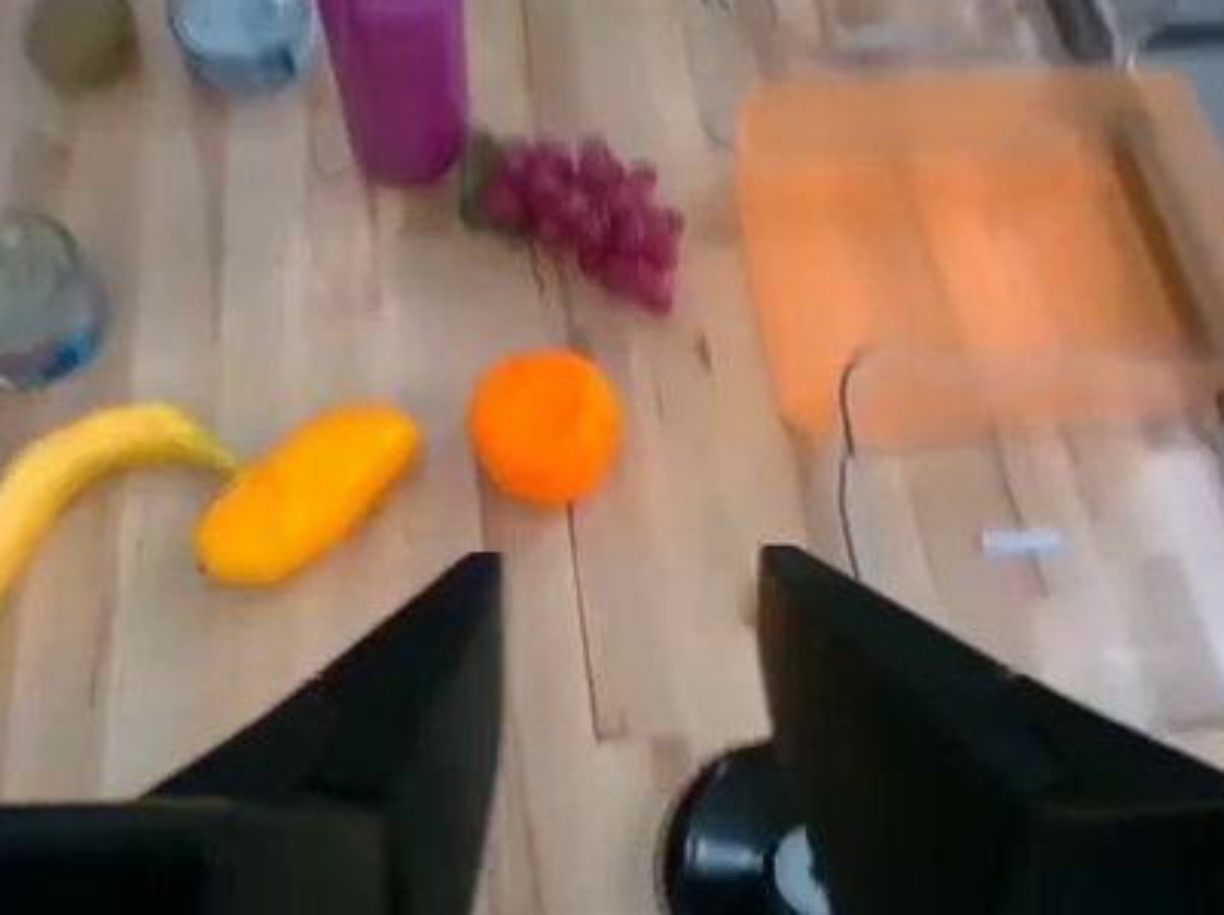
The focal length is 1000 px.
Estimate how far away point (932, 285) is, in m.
0.56
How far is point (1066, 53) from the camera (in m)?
0.64
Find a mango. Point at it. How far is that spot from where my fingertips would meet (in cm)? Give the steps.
Where the fingertips would meet: pixel (649, 603), depth ≈ 10.9 cm
Mango: pixel (306, 489), depth ≈ 45.2 cm
Forward = object depth − fingertip depth = 45.2 − 10.9 = 34.3 cm
Right of the fingertips ≈ -12.3 cm
Down from the fingertips ≈ 0.7 cm
Straight-line distance = √(forward² + right² + down²) = √(34.3² + (-12.3)² + 0.7²) = 36.4 cm
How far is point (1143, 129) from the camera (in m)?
0.57
